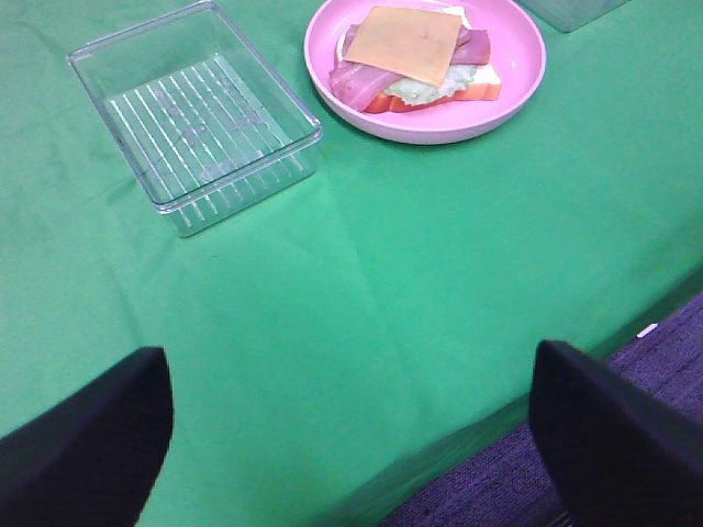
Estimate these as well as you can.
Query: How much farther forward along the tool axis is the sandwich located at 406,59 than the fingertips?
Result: about 38.3 centimetres
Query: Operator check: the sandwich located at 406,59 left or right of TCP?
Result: right
